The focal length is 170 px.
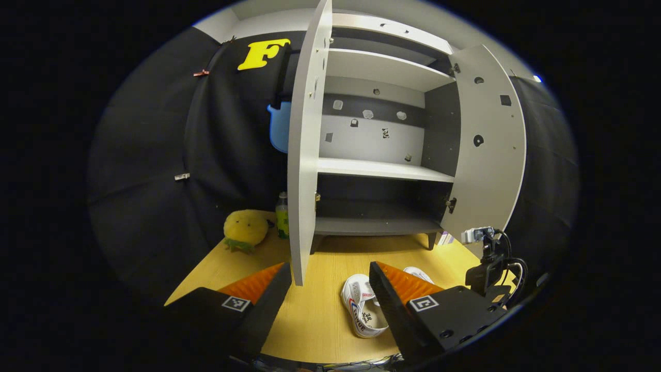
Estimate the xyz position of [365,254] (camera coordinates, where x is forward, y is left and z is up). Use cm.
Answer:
(52.6, -12.6, -27.2)

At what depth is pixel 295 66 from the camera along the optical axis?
637 millimetres

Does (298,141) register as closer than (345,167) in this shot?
Yes

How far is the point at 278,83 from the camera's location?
2.140 ft

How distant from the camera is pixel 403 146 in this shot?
68.1cm

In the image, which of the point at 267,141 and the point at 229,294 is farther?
the point at 267,141

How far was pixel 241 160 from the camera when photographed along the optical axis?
74.8cm

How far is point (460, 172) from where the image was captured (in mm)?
411

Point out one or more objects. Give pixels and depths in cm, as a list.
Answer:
- yellow plush toy (245,230): 50.3 cm
- green bottle (281,216): 58.8 cm

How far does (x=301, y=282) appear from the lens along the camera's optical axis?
250 mm

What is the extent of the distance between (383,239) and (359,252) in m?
0.14

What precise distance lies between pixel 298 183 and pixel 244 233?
0.44 m

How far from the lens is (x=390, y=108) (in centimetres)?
63.0

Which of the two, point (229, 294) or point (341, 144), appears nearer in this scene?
point (229, 294)

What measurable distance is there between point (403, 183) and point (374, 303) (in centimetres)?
58.9

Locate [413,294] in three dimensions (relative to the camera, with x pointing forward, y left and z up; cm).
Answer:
(7.8, -5.7, -8.3)

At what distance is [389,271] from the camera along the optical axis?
120 millimetres

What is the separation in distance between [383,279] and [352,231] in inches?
14.35
